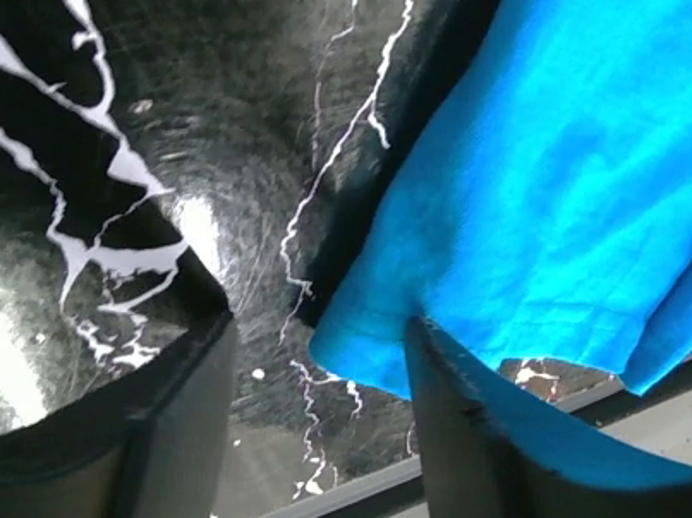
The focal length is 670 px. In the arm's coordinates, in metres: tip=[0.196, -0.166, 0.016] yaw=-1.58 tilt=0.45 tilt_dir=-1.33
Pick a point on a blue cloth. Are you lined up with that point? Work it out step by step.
Blue cloth: pixel (615, 201)
Spot straight below the gripper: (299, 299)
Error right in the image ≈ 0.083 m
Error up in the image ≈ 0.009 m
Image right, in the arm's axes = (cos(yaw), sin(yaw)) = (cos(-1.58), sin(-1.58)) = (-0.009, -1.000)
Image up, in the arm's axes = (-sin(yaw), cos(yaw)) = (1.000, -0.009)
Move = error right × image right + error up × image up = 0.083 × (-0.009, -1.000) + 0.009 × (1.000, -0.009) = (0.008, -0.083) m
Goal = tip + move = (0.196, -0.166) + (0.008, -0.083) = (0.204, -0.249) m
Length of the move = √(0.008² + (-0.083)²) = 0.083 m
Lined up (within 0.02 m)? 0.083 ≥ 0.02, so no
